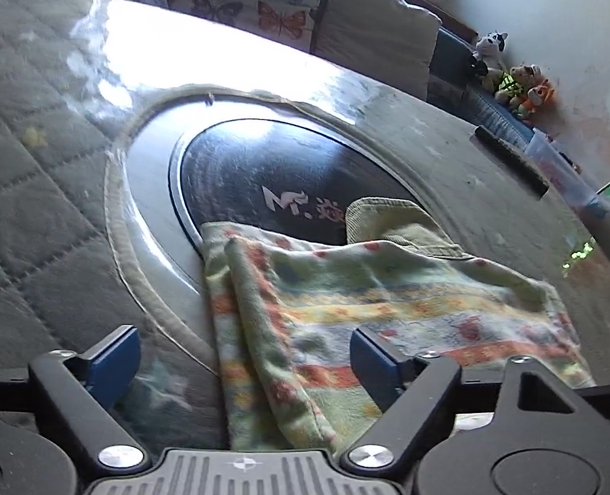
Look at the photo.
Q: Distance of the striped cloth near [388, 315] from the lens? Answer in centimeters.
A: About 22.8 cm.
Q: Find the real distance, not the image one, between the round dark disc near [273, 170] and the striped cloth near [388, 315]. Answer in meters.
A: About 0.144 m.
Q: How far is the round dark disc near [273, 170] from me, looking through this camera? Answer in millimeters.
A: About 313 mm.
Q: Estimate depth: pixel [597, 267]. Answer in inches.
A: About 22.1 in.
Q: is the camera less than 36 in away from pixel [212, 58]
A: Yes.
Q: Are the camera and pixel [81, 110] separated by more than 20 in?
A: No.
